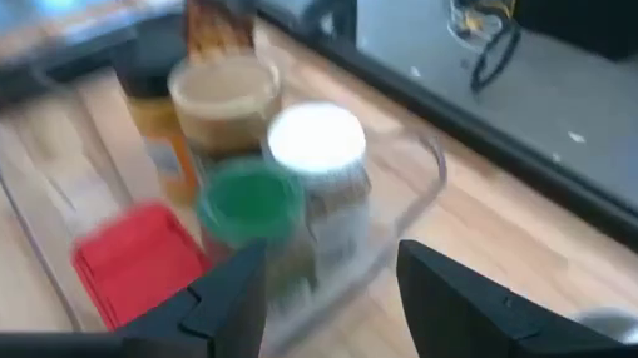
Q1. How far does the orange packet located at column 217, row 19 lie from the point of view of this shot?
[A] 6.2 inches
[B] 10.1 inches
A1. B

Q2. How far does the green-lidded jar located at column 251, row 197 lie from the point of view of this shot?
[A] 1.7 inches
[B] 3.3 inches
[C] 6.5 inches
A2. C

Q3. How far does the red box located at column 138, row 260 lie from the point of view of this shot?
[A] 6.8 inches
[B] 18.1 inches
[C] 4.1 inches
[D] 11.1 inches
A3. A

